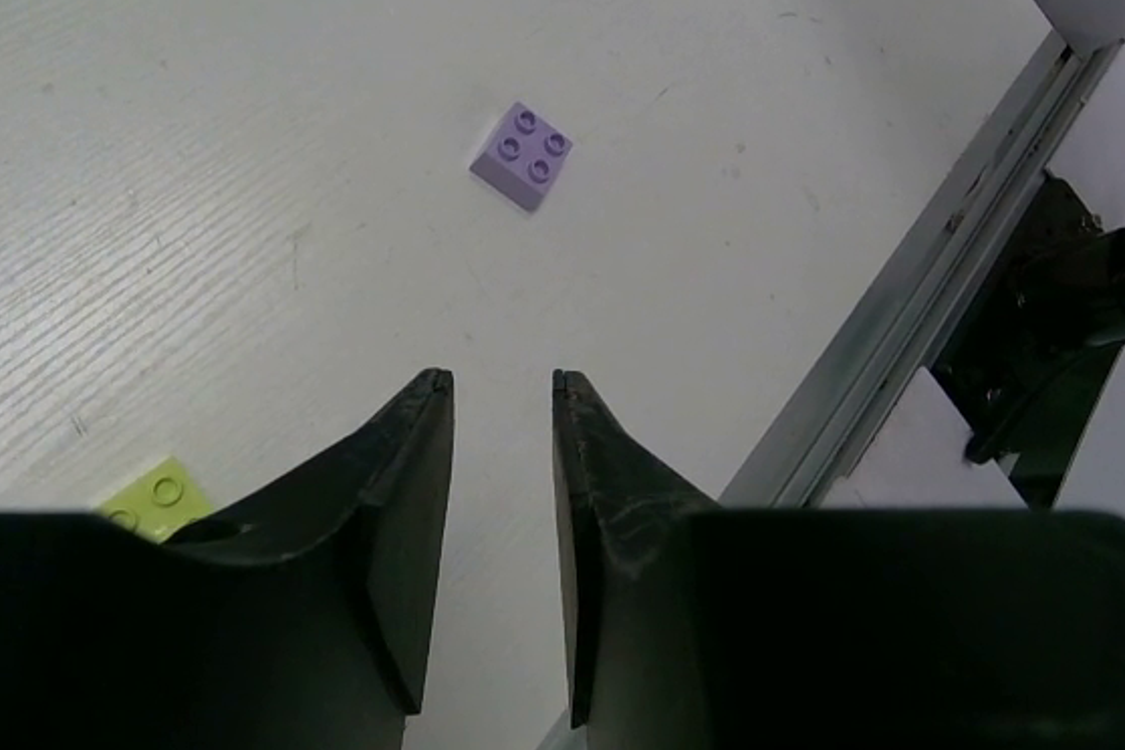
If we want the lavender lego @ column 525, row 154 and the pale yellow-green plastic brick @ column 166, row 501 less likely to touch, which way should the lavender lego @ column 525, row 154 be nudged sideways in the picture, right or left? -> right
If I drag the pale yellow-green plastic brick @ column 166, row 501 straight away from the lavender lego @ column 525, row 154, which way does it move in the image, right or left? -> left
If paint floods the photo upward from the bottom, does the pale yellow-green plastic brick @ column 166, row 501 stay clear of it longer than the lavender lego @ column 525, row 154? -> no
Scanning this photo from top to bottom, which do you reach first, the pale yellow-green plastic brick @ column 166, row 501 or the lavender lego @ column 525, row 154? -> the lavender lego
